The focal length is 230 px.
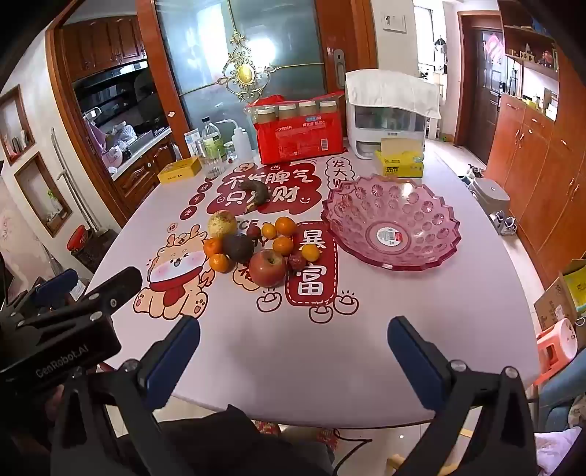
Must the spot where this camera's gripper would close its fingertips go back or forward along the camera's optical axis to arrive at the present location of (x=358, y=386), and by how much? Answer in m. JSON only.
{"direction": "forward", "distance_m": 0.137}

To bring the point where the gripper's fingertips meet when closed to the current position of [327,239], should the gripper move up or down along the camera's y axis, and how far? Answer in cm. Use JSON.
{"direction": "up", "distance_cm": 6.3}

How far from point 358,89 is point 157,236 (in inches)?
27.84

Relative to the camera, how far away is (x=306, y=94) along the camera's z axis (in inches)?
27.29

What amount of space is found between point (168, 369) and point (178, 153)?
89.08 inches

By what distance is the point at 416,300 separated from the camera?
1.106 feet

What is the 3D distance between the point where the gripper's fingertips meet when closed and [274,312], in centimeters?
24.8

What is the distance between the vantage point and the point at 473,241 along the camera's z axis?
39.3cm

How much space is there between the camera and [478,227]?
416 millimetres

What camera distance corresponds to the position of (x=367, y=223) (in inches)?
18.34

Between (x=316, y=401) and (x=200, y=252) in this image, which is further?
(x=200, y=252)

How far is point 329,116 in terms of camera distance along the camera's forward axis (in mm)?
615

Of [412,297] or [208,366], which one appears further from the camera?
[412,297]

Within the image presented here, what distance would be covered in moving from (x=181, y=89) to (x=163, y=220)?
589 millimetres

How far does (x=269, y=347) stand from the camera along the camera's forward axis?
0.327m

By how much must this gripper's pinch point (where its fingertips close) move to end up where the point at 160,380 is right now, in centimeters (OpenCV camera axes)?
(-5.6, 1.6, -6.0)

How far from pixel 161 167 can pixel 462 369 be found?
2.172 m

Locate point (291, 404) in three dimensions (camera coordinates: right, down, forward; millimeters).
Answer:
(-3, 214, 263)

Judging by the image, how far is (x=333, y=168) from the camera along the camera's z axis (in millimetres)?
653

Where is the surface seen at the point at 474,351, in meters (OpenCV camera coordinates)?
(0.297, 0.163, 0.250)

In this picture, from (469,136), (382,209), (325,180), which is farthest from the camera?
(469,136)

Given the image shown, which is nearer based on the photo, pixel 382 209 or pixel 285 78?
pixel 382 209

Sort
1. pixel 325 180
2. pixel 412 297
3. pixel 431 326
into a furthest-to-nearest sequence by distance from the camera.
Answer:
pixel 325 180 > pixel 412 297 > pixel 431 326

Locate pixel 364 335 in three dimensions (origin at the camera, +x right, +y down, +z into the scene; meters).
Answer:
(0.109, 0.128, 0.317)

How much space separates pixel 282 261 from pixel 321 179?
33.8cm

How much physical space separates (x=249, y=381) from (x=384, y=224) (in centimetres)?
40.5

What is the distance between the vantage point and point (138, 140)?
1.367 meters
